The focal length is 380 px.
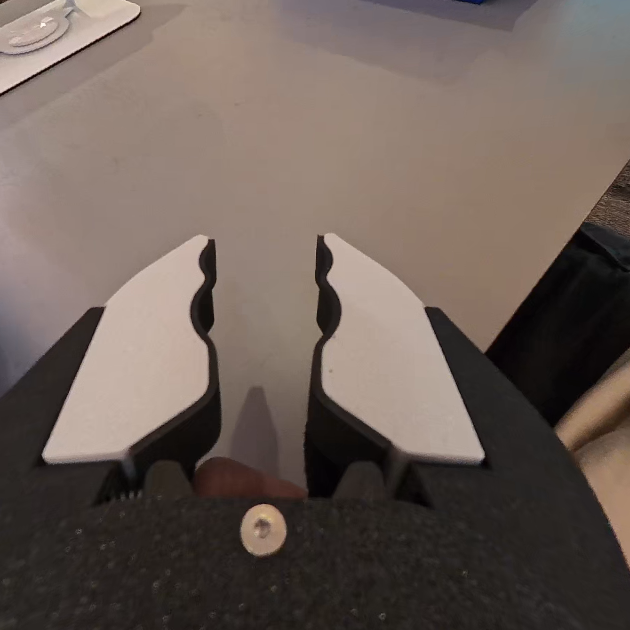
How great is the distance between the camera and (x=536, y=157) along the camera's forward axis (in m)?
0.238

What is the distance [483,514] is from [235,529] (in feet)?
0.116

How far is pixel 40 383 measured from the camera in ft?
0.228

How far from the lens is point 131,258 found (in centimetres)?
22.4

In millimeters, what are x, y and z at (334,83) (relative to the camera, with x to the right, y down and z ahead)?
(15, -190, 290)

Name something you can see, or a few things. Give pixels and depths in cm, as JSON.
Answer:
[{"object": "grey table", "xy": [307, 118], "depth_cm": 27.3}]

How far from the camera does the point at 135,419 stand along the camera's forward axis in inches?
2.61

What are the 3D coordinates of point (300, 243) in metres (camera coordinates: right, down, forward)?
(-0.010, -0.044, 0.221)

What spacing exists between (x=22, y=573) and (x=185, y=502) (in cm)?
1.9

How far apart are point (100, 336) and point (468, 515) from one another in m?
0.075

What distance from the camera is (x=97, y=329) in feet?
0.268

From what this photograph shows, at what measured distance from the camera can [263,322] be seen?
199 millimetres

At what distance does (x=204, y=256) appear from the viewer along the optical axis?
109mm

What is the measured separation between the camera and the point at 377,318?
3.66 inches

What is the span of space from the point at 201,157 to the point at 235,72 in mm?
113
